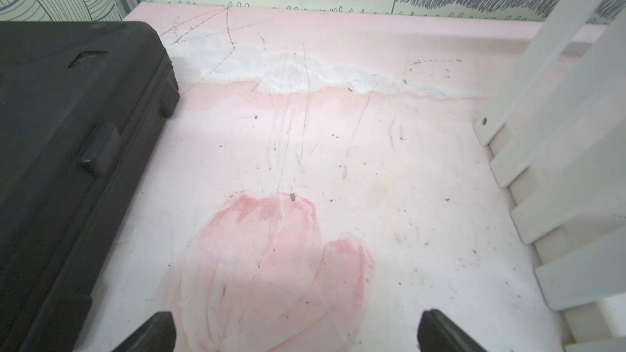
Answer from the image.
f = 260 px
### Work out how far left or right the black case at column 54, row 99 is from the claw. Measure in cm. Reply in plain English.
In the left-right direction, the black case at column 54, row 99 is displaced from the claw by 13.7 centimeters to the left.

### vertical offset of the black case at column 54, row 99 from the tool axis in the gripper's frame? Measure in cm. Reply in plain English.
The up/down move of the end effector in its own frame that lines it up with the black case at column 54, row 99 is 6.0 centimeters up.

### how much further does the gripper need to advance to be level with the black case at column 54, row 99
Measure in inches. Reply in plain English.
The forward offset of the black case at column 54, row 99 from the gripper's fingertips along the approach axis is 3.4 inches.

